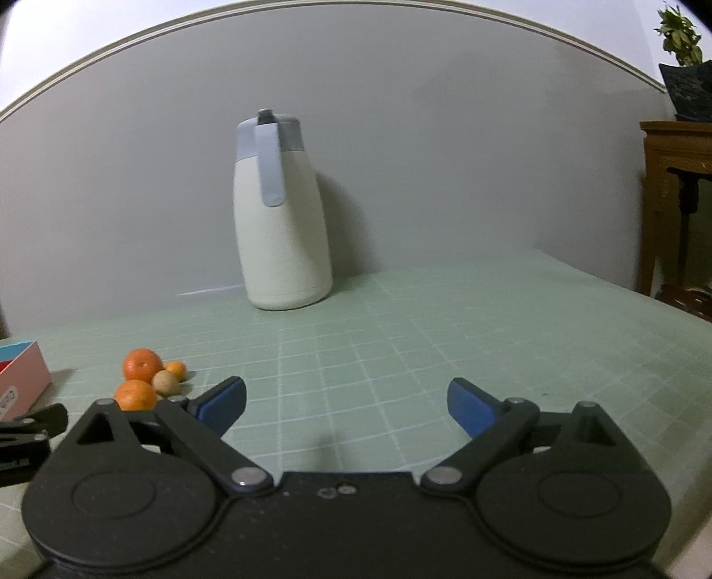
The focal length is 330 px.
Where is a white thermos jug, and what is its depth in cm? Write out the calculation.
Location: (283, 246)
Edge pixels: (234, 215), (321, 203)
Apparent size = √((321 − 234)² + (215 − 203)²) = 88 px
Real size ≈ 12.4 cm
Depth = focal length × real size / apparent size = 330 × 12.4 / 88 = 46.5 cm
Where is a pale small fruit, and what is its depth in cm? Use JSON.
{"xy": [164, 382], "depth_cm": 26.3}
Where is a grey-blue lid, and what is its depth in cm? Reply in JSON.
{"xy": [288, 125], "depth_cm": 40.3}
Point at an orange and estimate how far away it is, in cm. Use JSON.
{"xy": [142, 364], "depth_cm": 27.2}
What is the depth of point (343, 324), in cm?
39.6
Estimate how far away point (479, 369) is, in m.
0.268
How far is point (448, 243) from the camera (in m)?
0.609
